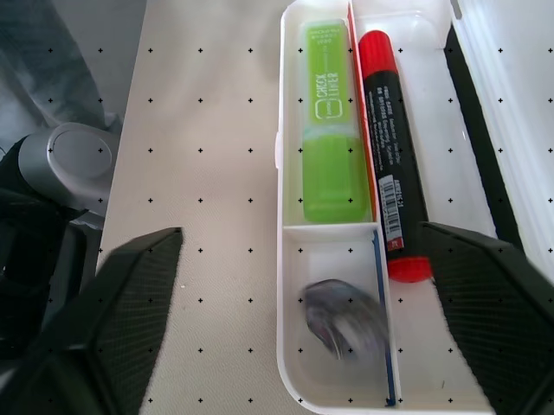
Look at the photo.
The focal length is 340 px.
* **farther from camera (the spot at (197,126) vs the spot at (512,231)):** The spot at (197,126).
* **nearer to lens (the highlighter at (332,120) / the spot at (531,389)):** The spot at (531,389).
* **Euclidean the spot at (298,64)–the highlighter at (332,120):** 44 mm.
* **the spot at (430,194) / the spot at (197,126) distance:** 123 mm.
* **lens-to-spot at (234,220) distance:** 161 mm.
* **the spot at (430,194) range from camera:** 154 mm.
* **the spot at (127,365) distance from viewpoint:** 64 mm.
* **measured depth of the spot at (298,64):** 181 mm.
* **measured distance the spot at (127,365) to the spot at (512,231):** 151 mm.
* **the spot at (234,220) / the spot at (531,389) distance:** 122 mm.
